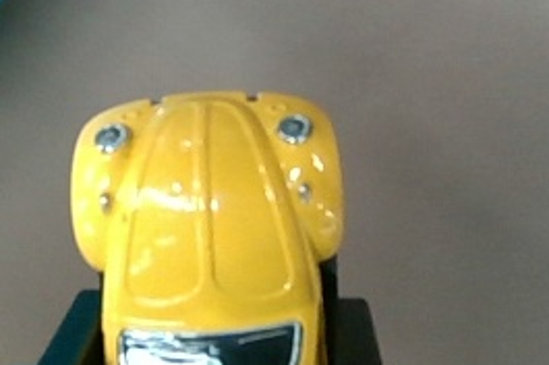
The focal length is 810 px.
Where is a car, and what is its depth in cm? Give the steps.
Pixel: (208, 195)
Edges: (102, 322), (324, 322)
Span in the image = 324 - 102 = 222 px
Real span ≈ 3.8 cm
Distance = focal length · real span / span in the image = 810 · 3.8 / 222 = 13.9 cm
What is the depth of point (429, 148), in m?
0.354
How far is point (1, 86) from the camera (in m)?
0.374
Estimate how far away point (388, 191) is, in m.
0.360
